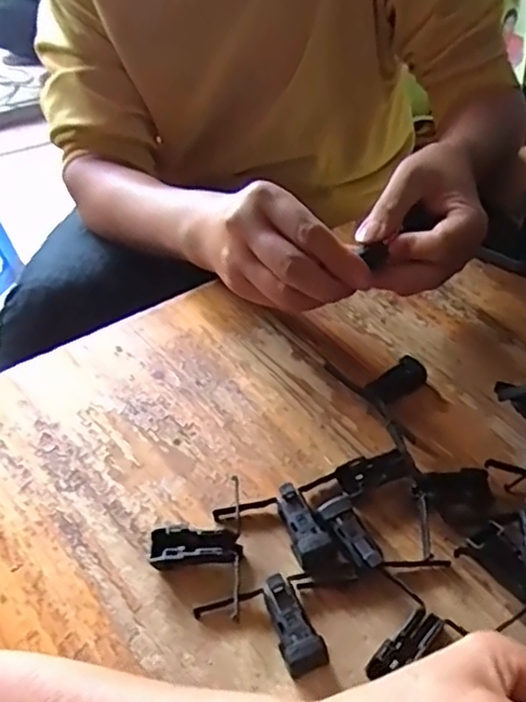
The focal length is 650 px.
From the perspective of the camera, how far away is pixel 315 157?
27.54 inches

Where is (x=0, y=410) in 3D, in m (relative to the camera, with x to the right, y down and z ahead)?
(-0.165, 0.039, 0.429)

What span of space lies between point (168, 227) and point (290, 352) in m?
0.144

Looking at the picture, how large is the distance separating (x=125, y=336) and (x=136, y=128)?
27.1cm

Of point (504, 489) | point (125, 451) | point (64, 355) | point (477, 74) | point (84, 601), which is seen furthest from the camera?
point (477, 74)

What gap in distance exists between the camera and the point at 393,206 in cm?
41.9

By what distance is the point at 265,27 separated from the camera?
0.635m

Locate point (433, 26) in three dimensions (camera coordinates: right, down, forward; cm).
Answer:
(15.6, -29.5, 60.7)

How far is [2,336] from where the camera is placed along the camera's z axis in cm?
57.5

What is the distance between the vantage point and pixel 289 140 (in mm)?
692

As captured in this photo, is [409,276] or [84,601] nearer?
[84,601]

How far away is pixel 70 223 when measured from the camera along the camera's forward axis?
0.709 metres

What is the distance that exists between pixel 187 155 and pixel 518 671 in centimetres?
59.6

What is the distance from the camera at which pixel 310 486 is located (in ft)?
1.234

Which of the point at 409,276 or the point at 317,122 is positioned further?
the point at 317,122

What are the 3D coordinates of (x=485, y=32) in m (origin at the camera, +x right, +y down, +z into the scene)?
(0.203, -0.288, 0.600)

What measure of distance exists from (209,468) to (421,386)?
15.2 centimetres

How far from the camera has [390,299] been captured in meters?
0.508

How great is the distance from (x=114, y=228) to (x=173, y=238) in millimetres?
86

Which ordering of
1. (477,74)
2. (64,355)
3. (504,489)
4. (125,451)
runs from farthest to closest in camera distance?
(477,74) → (64,355) → (125,451) → (504,489)

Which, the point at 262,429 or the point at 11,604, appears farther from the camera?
the point at 262,429

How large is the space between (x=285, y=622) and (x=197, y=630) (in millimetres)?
46

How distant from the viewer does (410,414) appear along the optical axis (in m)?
0.419
